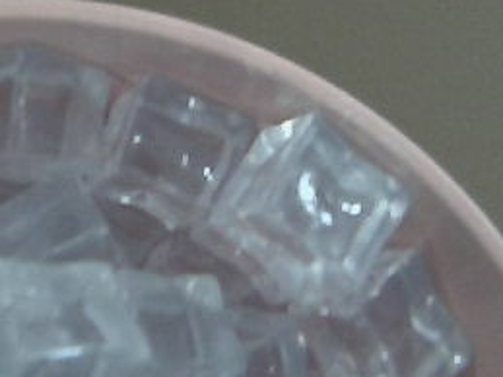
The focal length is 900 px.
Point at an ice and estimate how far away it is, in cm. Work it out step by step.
Pixel: (303, 216)
Edge pixels: (262, 290), (355, 148)
Apparent span = √((355 − 262)² + (290 − 148)²) = 170 px
Real span ≈ 3.1 cm
Depth = focal length × real span / apparent span = 900 × 3.1 / 170 = 16.4 cm
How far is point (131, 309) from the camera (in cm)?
16.2
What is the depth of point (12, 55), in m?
0.17
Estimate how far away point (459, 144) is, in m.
0.25
